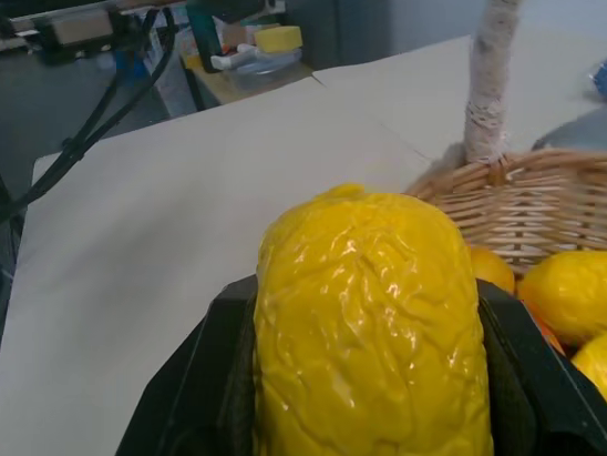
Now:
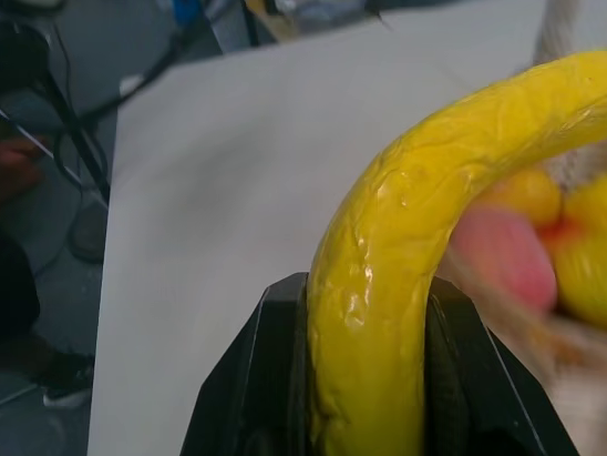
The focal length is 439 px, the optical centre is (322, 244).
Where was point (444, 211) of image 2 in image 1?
moved
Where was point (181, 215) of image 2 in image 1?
[97, 319]
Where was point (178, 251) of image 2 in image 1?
[92, 366]
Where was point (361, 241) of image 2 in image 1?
moved
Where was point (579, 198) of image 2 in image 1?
[533, 273]
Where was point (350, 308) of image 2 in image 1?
moved
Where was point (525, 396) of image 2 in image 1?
on the gripper
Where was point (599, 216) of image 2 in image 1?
[557, 295]
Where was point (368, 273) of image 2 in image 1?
moved
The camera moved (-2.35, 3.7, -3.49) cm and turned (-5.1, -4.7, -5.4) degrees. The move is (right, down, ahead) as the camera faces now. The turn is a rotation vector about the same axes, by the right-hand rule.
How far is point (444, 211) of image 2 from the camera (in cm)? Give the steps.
Match in image 1: it moved, so can't triangulate
Estimated depth: about 7.2 cm
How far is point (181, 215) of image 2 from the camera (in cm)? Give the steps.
Match in image 1: (97, 319)
Lens distortion: small
With the camera's turn undone = (97, 319) rotated by (5.1, 4.7, 5.4) degrees = (139, 258)
Shift in y = 258 - 215 = 43 px
Pixels from centre = 258 - 244 = 14 px
Depth = (focal length * move down - pixels from centre * move ahead) / shift = (439 * 3.7 - 14 * (-3.49)) / 43 = (1624.3 - (-48.86)) / 43 = 1673.16 / 43 = 38.9 cm
